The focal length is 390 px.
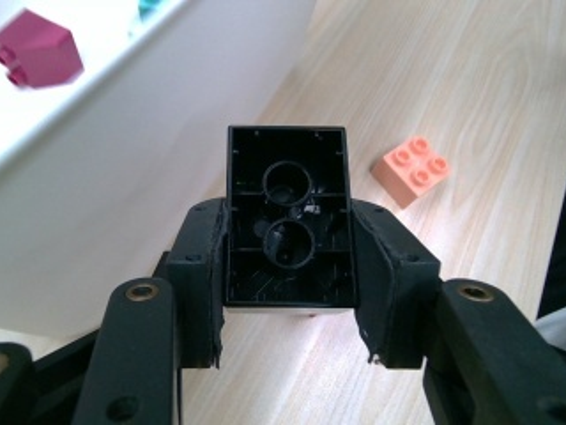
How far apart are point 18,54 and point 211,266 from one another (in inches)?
8.20

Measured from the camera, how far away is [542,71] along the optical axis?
12.76 inches

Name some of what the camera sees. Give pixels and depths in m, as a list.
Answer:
- black brick [287,216]: 0.095 m

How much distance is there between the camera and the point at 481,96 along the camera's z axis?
0.300 m

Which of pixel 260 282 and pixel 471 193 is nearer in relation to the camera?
pixel 260 282

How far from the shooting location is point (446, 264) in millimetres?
236

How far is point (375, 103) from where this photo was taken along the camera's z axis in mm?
279

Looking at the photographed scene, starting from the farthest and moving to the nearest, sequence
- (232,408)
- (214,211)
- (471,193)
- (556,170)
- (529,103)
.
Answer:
1. (529,103)
2. (556,170)
3. (471,193)
4. (232,408)
5. (214,211)

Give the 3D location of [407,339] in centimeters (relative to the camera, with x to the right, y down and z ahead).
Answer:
(2.4, 2.5, 7.7)

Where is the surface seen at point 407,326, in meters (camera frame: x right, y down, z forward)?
(0.024, 0.022, 0.076)

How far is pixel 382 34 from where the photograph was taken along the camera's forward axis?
0.310 metres

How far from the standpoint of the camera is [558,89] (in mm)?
319

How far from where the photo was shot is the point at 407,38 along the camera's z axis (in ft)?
1.028

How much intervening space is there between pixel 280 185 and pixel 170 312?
0.051 meters

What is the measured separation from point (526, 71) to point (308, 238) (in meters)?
0.320

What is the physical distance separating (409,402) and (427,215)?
11.0 centimetres

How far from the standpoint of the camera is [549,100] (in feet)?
1.022

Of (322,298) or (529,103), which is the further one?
(529,103)
